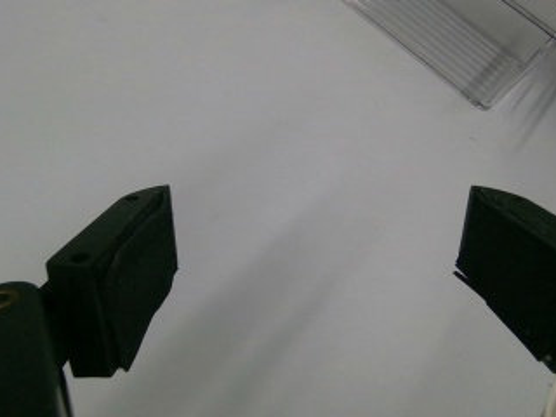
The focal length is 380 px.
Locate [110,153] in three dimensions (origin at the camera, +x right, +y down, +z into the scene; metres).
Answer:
(-0.092, -0.030, 0.211)

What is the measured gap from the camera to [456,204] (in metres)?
0.247

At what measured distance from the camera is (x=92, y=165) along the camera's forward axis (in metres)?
0.205

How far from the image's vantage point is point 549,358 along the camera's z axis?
0.241ft

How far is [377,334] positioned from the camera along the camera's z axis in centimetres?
19.6

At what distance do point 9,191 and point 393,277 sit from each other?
0.671 ft

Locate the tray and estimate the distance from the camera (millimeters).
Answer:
(464, 44), 328 millimeters

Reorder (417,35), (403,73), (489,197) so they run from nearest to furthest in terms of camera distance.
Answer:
(489,197) → (403,73) → (417,35)

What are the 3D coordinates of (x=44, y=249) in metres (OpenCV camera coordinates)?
(-0.109, 0.019, 0.181)

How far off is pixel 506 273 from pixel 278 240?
0.443ft

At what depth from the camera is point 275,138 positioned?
0.786 feet

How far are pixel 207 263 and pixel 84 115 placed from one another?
0.112 m

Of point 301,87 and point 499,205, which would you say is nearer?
point 499,205

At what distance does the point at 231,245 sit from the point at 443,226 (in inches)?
5.33

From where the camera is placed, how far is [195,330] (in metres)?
0.179

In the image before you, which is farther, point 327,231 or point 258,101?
point 258,101

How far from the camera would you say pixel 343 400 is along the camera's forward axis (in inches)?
7.00

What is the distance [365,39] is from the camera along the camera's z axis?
0.304 metres
